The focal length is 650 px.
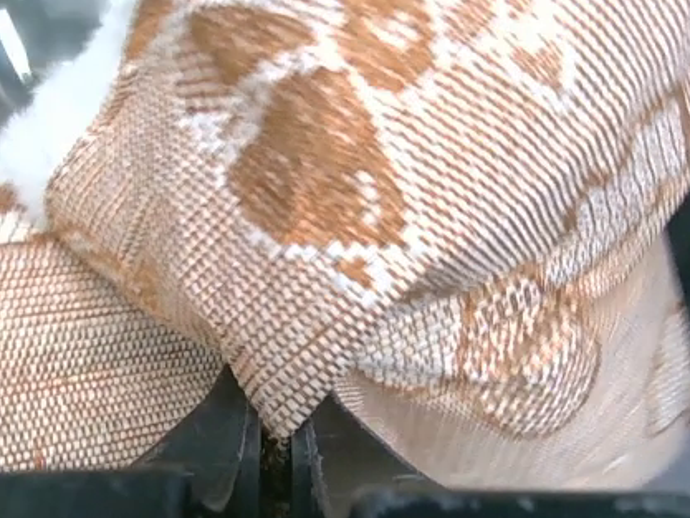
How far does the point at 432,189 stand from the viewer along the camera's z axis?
0.090m

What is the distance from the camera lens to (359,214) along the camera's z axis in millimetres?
88

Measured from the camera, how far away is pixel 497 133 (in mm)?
92

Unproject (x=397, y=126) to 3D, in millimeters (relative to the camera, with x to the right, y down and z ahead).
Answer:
(7, -18, 89)

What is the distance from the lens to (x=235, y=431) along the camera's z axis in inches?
3.59

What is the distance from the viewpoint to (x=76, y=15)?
1.154 ft

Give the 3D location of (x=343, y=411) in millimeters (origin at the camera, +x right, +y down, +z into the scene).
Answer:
(0, 24, 101)

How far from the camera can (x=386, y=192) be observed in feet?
0.290

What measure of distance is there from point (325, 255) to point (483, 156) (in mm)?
26

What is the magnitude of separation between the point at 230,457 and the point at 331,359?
0.019m

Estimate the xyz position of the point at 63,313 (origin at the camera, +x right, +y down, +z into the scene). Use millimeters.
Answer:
(-54, 10, 121)

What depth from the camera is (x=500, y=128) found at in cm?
9.2

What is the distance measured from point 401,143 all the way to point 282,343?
3.2 centimetres

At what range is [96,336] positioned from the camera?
0.122 meters

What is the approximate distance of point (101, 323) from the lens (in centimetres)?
12.2

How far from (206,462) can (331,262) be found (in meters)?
0.030
